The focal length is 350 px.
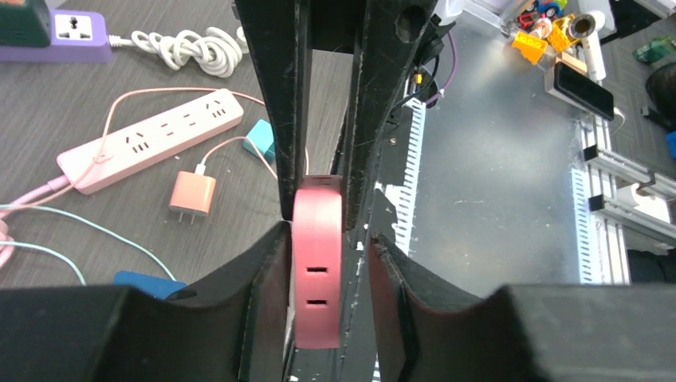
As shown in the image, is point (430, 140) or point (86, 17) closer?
point (86, 17)

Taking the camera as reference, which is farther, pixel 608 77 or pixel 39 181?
pixel 608 77

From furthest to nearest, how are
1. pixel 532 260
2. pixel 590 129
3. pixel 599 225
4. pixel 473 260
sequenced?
pixel 590 129
pixel 599 225
pixel 532 260
pixel 473 260

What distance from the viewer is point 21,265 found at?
33.3 cm

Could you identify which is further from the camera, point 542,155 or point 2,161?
point 542,155

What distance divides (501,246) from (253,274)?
1.809ft

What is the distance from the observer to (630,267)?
74.3cm

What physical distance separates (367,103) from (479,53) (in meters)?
0.697

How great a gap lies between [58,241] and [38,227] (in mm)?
24

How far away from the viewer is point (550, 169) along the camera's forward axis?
658 millimetres

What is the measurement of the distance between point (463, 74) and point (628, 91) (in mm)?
3012

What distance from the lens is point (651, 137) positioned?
263.8 cm

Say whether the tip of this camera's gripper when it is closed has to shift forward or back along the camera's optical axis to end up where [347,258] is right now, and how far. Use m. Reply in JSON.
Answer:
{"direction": "forward", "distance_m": 0.305}

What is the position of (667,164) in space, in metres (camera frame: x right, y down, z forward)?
(2.497, -0.210, 2.584)

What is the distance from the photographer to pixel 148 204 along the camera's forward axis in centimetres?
39.1

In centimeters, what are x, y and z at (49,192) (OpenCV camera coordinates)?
(-30.0, 0.0, 35.4)

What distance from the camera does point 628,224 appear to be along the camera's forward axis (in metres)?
0.689

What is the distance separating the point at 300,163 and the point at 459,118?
554 millimetres

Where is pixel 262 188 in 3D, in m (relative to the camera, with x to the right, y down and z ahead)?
(-0.097, -0.005, 0.446)

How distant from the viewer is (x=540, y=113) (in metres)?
0.705

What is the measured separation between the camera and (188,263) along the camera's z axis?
1.266 feet

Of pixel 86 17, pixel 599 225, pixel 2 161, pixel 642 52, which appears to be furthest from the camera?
pixel 642 52

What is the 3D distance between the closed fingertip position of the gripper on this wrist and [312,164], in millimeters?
340

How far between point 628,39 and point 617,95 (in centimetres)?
83.3

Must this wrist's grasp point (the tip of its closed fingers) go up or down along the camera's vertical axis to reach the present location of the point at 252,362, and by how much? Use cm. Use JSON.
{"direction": "down", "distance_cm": 1.7}

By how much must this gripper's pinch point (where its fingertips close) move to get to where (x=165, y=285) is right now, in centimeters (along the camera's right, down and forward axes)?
(-14.6, 6.2, 14.6)

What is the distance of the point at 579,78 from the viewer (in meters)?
0.748
